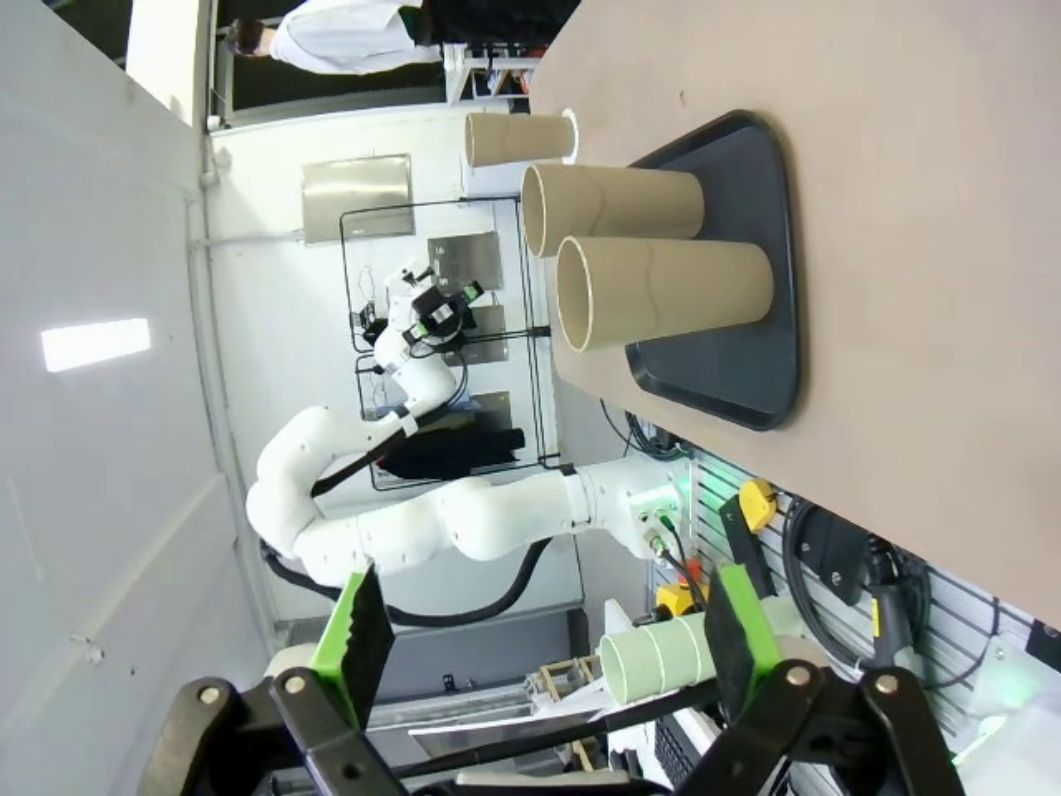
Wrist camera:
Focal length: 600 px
Wider than 4 inches? I mean the cups @ (665, 292). Write 1 for yes and 0 for no.
0

How much length does the cups @ (665, 292) have? No need to be exact.
about 7 inches

What's the distance to the cups @ (665, 292) from the camera position? No need to be exact.
about 16 inches

